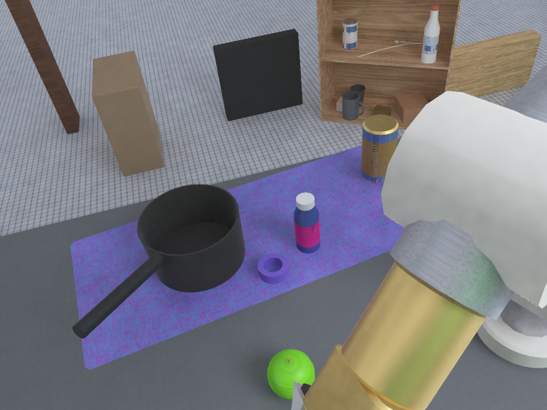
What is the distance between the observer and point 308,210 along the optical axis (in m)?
0.77

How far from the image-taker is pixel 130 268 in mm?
846

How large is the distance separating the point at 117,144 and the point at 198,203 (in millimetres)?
1309

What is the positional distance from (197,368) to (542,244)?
0.55 m

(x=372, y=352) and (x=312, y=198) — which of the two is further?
(x=312, y=198)

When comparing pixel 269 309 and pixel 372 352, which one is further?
pixel 269 309

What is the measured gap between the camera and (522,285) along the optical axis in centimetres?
26.9

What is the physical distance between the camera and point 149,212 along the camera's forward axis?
82.6cm

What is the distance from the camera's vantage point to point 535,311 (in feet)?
1.94

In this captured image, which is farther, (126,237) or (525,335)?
(126,237)

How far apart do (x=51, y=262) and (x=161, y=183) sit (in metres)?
1.24

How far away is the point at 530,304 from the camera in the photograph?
58.7cm

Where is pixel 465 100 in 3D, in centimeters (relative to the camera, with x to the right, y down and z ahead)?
(12.2, -6.7, 30.3)

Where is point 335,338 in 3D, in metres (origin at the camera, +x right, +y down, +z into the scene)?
(0.091, 0.197, 0.705)

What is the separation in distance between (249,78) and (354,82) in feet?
1.76

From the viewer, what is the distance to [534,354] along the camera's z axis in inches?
24.49

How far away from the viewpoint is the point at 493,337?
647 mm
